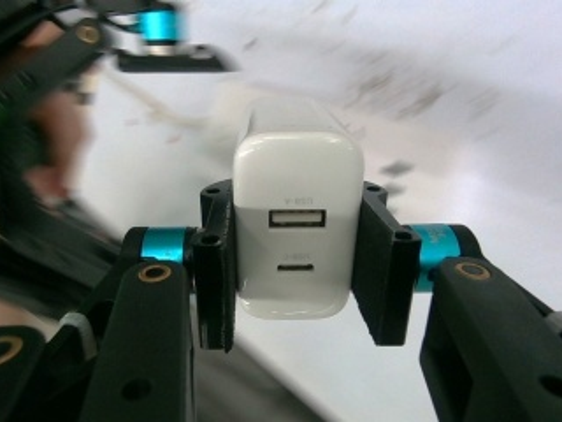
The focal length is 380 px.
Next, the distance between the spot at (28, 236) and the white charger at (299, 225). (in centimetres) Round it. Around 11 centimetres
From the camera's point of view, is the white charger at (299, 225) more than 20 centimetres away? No
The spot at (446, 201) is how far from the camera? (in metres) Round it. Around 0.22 metres
